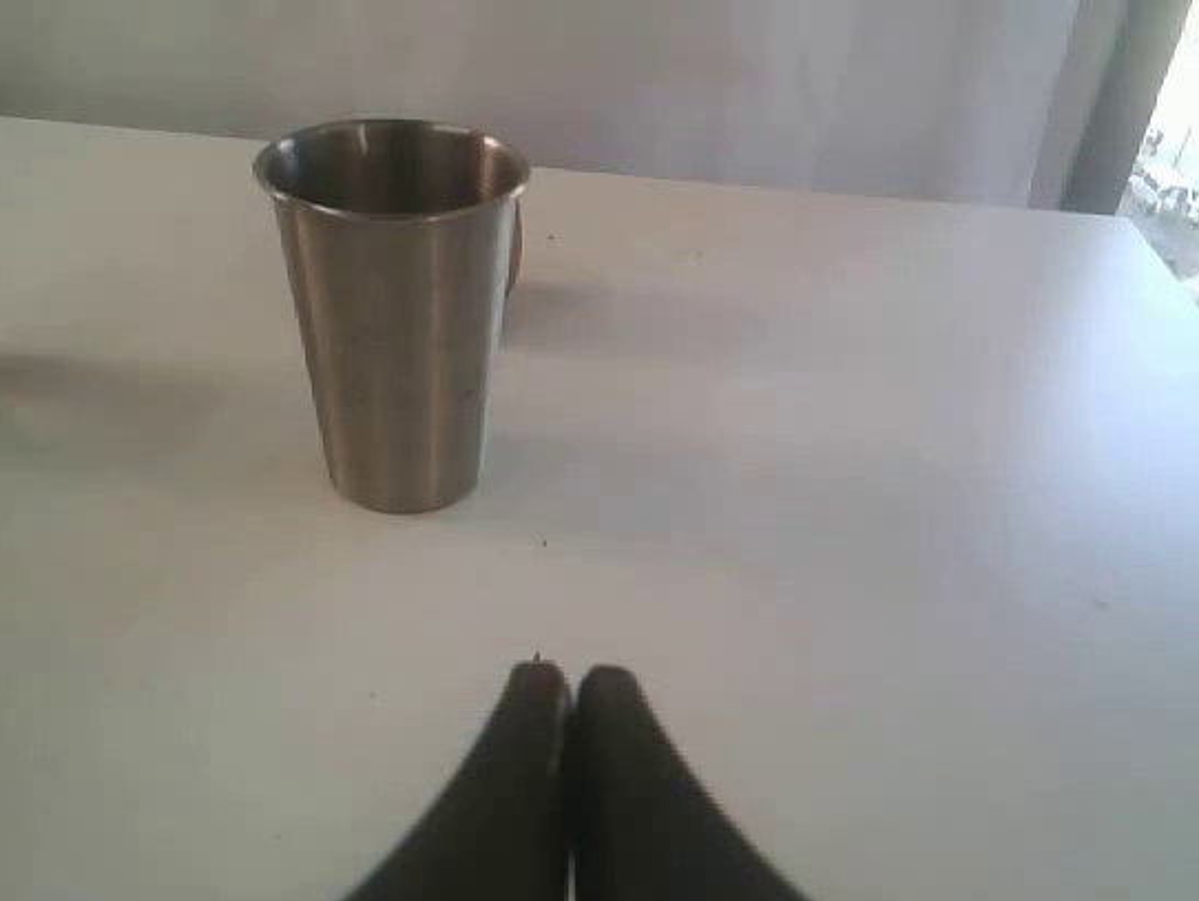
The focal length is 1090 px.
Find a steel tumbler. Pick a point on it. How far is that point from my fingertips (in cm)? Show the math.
Where the fingertips would meet: pixel (575, 789), depth ≈ 12.0 cm
Steel tumbler: pixel (397, 313), depth ≈ 34.3 cm
Ahead = object depth − fingertip depth = 34.3 − 12.0 = 22.3 cm
Right of the fingertips ≈ -5.3 cm
Down from the fingertips ≈ -8.7 cm
Total distance = √(ahead² + right² + down²) = √(22.3² + (-5.3)² + (-8.7)²) = 24.5 cm
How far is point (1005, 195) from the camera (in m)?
0.745
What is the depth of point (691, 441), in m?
0.459
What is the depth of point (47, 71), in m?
0.748
